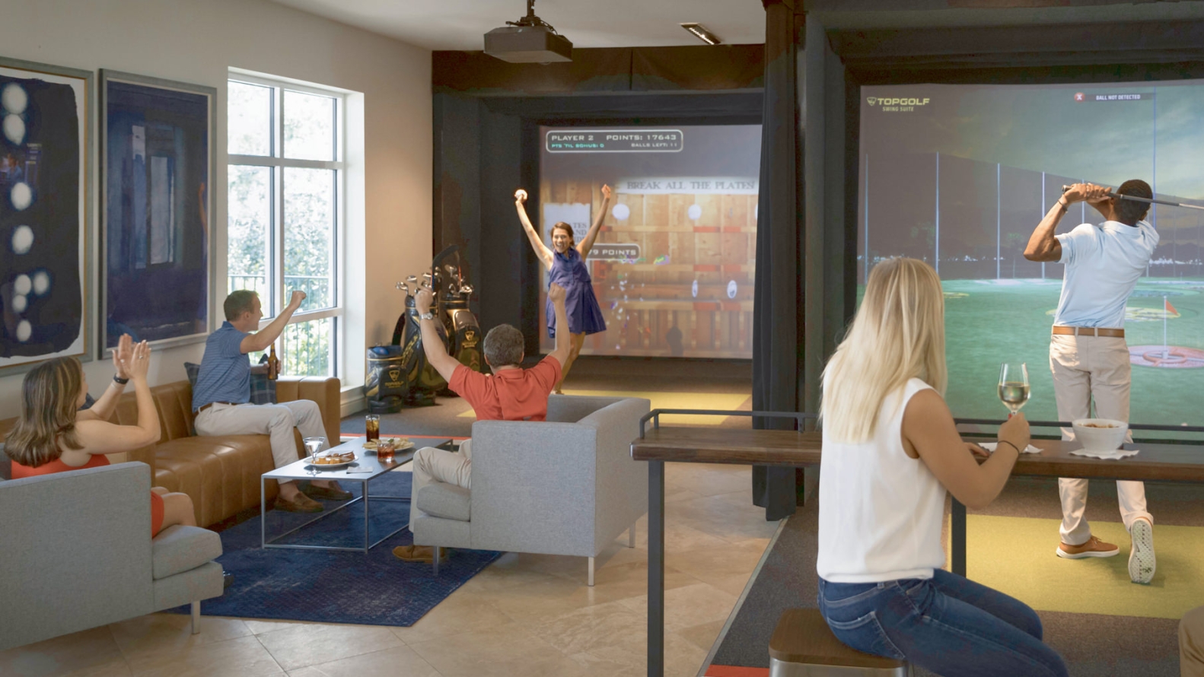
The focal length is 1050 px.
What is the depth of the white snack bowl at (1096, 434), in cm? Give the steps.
Endpoints: (1072, 429), (1128, 429)
Real size: about 12.6 cm
Apparent size = 1128 - 1072 = 56 px
Depth = focal length * real size / apparent size = 1050 * 12.6 / 56 = 236.2 cm
